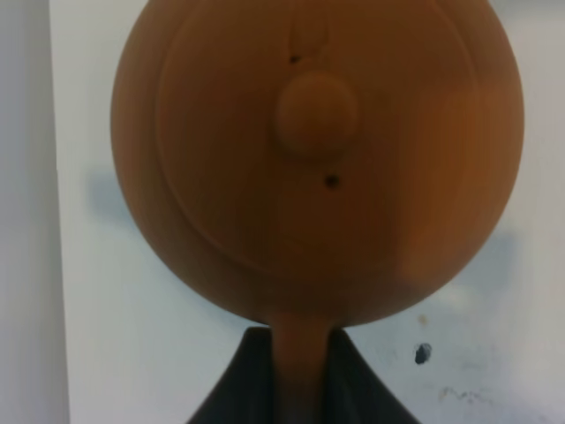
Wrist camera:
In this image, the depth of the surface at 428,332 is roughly 22.0cm.
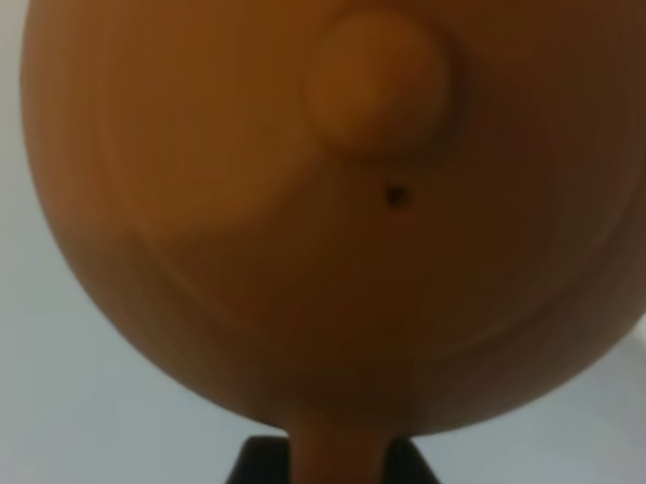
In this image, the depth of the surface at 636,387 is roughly 33.9cm.
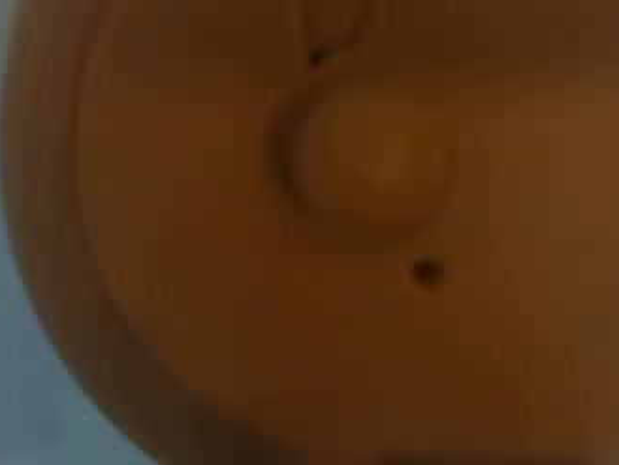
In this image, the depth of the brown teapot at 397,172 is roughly 10.1cm.
